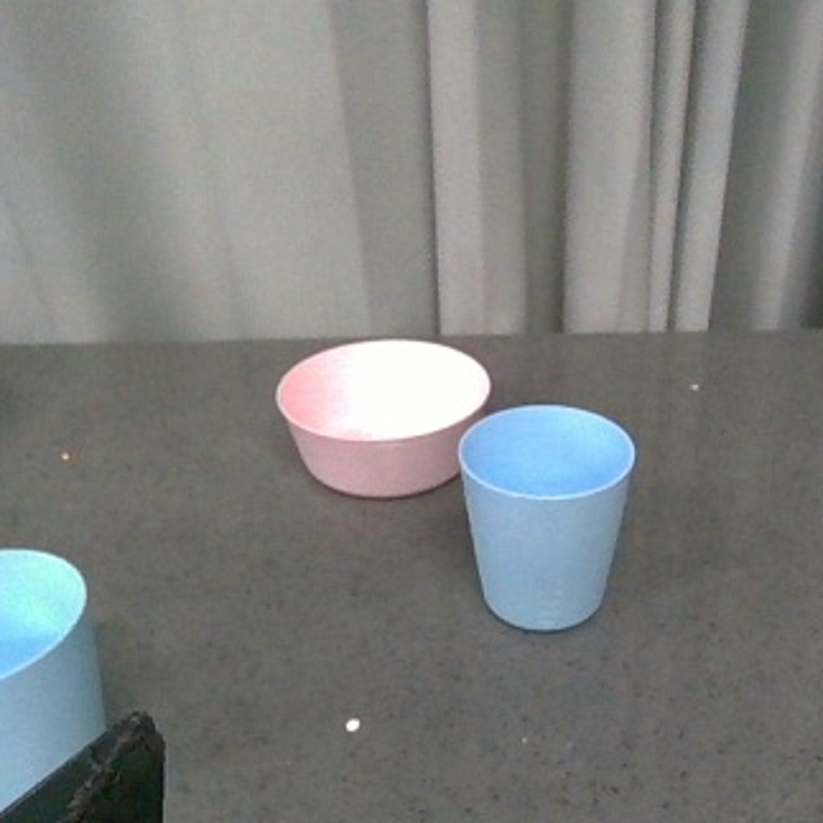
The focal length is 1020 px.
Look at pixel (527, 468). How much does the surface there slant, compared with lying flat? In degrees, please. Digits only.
68
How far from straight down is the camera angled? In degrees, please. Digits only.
63
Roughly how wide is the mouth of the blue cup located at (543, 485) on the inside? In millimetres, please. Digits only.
72
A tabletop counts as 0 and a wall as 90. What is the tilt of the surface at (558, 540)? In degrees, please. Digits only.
81
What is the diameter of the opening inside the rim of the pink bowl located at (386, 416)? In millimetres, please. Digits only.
122
